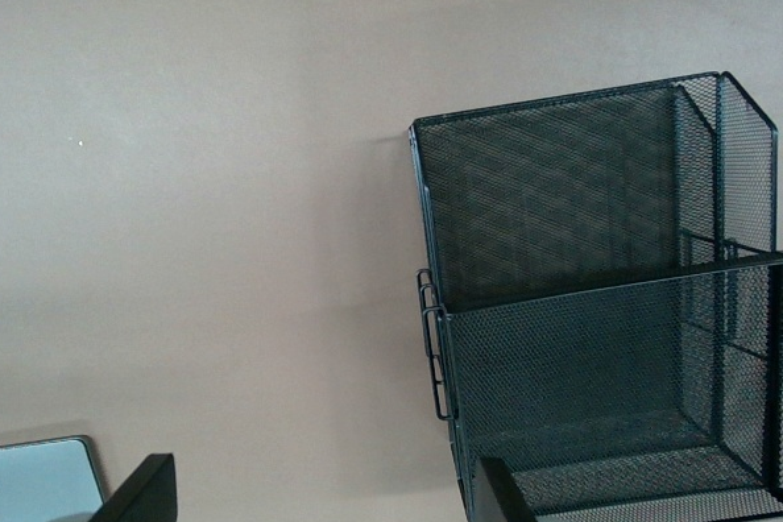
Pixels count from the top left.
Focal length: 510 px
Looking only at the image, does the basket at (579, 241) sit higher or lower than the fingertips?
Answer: higher
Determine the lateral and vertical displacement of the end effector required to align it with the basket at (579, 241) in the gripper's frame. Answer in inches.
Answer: 8.7 inches to the right, 2.5 inches up
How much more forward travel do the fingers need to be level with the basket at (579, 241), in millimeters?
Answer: 331 millimeters
